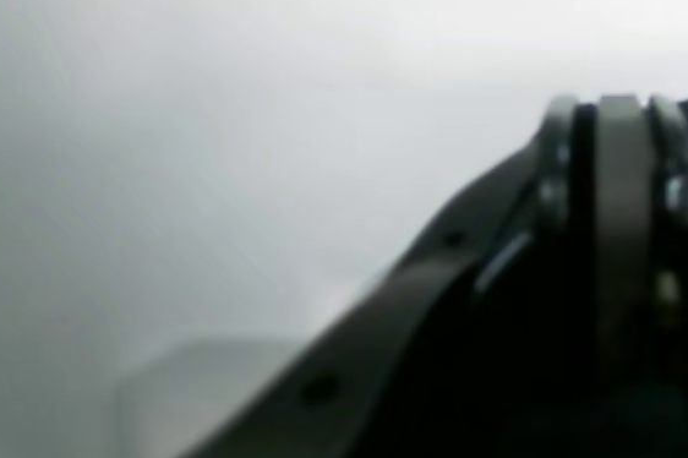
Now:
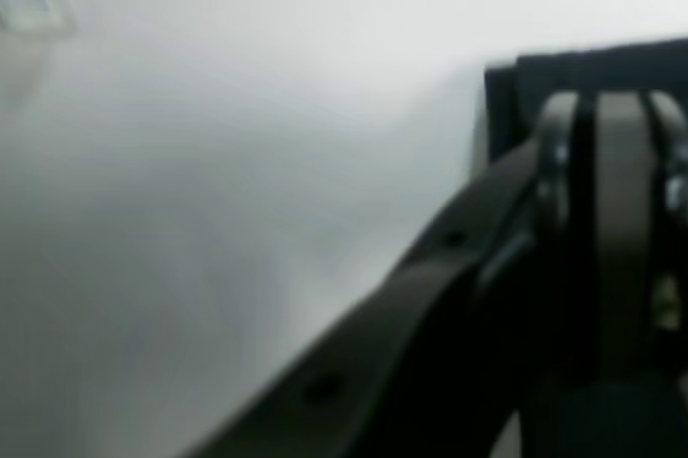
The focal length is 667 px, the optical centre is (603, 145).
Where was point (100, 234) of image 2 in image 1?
out of view
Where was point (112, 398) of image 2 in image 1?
out of view
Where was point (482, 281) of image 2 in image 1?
on the gripper
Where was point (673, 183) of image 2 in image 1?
on the gripper
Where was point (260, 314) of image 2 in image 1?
out of view
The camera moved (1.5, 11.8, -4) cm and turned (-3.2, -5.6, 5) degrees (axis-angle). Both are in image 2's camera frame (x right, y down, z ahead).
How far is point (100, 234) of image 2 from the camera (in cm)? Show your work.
Same point in image 1: out of view, so can't triangulate
Depth ≈ 20.2 cm
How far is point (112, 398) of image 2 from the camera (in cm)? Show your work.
Same point in image 1: out of view, so can't triangulate
Depth ≈ 19.8 cm
